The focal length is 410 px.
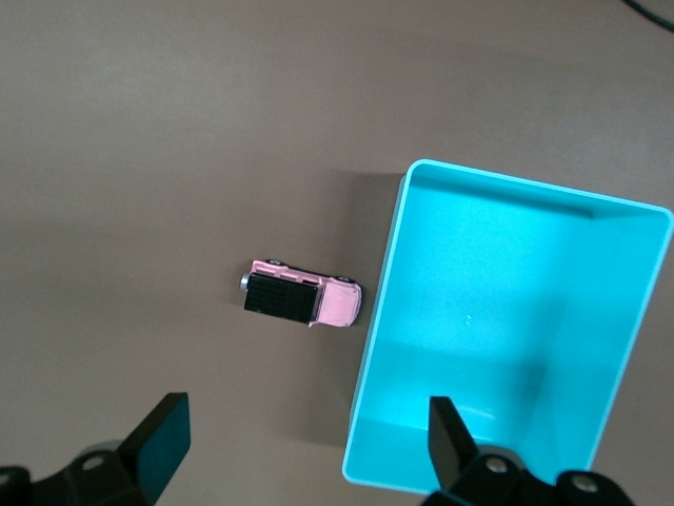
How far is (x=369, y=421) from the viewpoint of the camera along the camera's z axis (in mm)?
443

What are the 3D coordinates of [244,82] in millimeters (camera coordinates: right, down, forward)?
(-86, -157, 370)

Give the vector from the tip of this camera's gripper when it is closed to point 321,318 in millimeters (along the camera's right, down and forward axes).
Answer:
(-7, 3, 235)

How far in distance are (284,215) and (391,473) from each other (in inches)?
10.48

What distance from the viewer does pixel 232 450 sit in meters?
0.441

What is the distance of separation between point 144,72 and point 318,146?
0.173 meters

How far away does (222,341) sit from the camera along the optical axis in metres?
0.420

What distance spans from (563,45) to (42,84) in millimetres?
479

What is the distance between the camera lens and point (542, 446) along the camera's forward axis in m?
0.419

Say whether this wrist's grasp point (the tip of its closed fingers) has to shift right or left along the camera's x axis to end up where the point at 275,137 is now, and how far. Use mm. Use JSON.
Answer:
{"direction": "left", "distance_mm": 49}

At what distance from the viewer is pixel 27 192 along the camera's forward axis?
39.2 cm

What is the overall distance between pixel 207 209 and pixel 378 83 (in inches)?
7.82

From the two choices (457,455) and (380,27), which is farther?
(380,27)

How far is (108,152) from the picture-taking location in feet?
1.259

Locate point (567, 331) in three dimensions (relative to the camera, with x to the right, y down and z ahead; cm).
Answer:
(23.4, 7.9, 41.6)

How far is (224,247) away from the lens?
0.401m

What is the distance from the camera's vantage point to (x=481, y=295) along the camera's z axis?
1.367 ft

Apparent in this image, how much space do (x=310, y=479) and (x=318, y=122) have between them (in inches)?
14.84

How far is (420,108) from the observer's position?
0.375 meters

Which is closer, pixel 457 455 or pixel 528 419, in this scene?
pixel 457 455

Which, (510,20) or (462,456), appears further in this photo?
(510,20)

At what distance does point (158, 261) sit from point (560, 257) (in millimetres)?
403

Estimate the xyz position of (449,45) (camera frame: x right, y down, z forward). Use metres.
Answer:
(0.099, -0.188, 0.365)

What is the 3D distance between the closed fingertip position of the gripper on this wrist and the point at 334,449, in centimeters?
31.8

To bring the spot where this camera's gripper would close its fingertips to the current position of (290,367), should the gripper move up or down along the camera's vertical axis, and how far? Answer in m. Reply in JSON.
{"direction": "down", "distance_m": 0.058}
